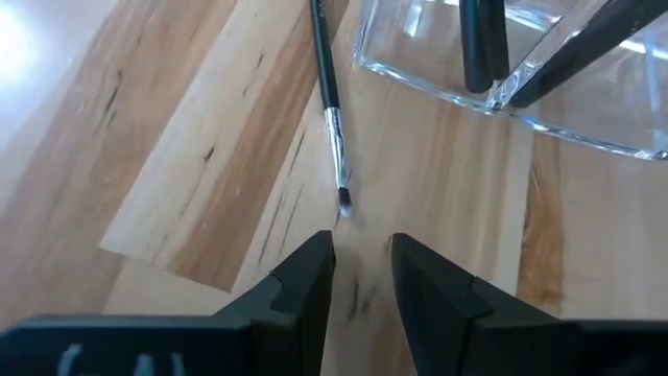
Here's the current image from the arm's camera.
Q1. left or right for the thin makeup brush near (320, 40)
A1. Left

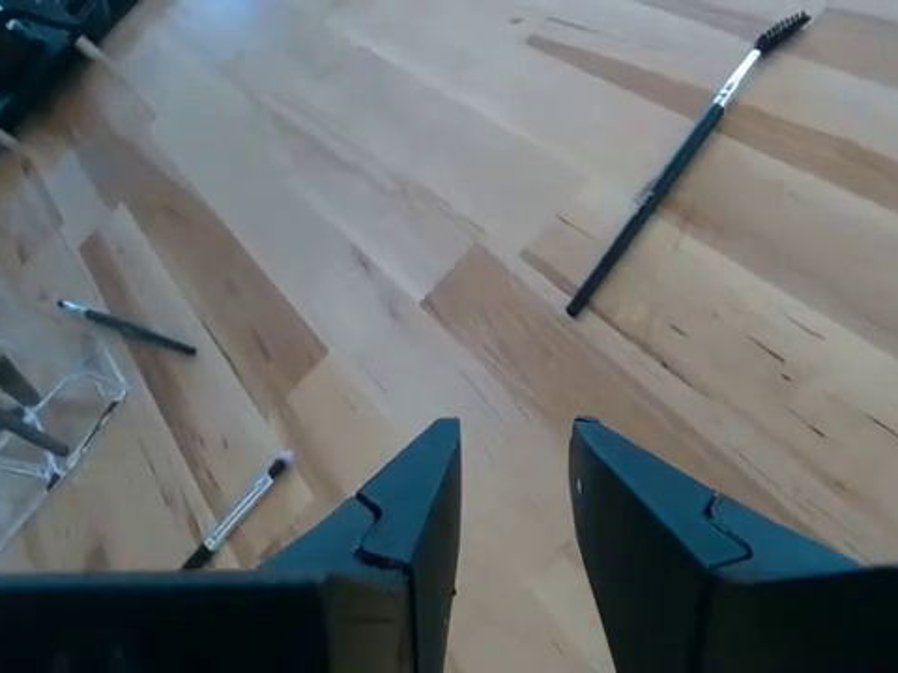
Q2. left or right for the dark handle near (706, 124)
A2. Right

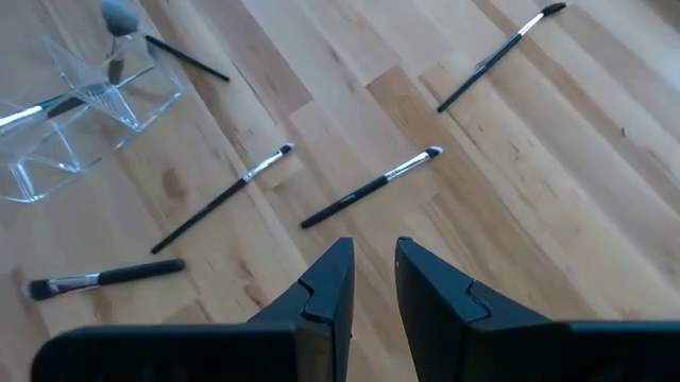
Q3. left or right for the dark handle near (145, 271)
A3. Left

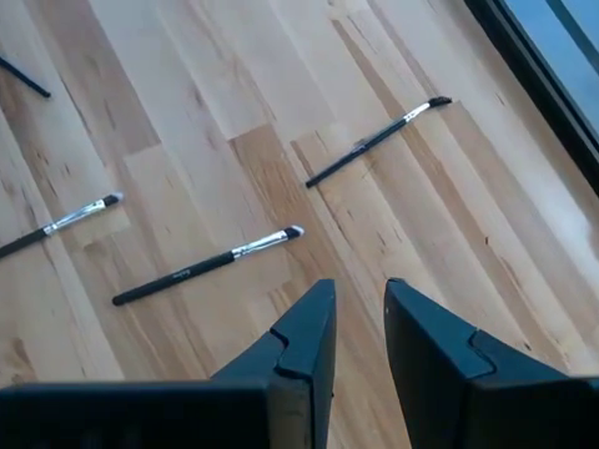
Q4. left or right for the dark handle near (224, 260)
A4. Left

